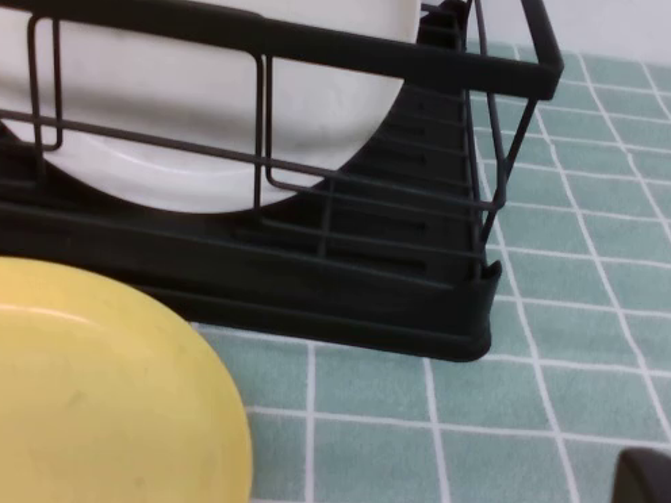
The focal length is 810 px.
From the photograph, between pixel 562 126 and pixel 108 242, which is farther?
pixel 562 126

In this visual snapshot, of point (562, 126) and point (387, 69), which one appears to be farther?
point (562, 126)

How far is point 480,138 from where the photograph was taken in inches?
19.61

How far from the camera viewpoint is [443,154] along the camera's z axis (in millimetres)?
462

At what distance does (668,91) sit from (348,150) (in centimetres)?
33.8

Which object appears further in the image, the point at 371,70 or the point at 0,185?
the point at 0,185

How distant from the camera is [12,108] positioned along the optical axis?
361 mm

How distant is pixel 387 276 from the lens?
0.36m

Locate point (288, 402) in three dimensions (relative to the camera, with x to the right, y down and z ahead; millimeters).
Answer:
(-19, 61, 330)

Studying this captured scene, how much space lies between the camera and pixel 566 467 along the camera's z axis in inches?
12.94

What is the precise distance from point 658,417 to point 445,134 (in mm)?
201

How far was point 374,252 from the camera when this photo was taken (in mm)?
390

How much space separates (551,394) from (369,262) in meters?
0.10

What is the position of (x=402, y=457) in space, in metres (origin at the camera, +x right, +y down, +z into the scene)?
(0.026, 0.081, 0.318)

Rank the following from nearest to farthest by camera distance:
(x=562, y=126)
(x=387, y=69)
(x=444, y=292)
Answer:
(x=387, y=69) → (x=444, y=292) → (x=562, y=126)

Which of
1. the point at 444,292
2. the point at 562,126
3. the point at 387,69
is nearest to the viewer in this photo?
the point at 387,69

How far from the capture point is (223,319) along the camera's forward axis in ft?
1.16

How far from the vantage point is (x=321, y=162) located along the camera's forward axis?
0.37 m

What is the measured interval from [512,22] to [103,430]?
1.452 ft

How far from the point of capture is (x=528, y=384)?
1.183 ft

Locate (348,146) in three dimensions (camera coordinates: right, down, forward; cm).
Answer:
(0.6, -4.7, 36.7)

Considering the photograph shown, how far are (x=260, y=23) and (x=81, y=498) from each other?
0.17 meters

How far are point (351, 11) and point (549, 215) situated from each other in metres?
0.18
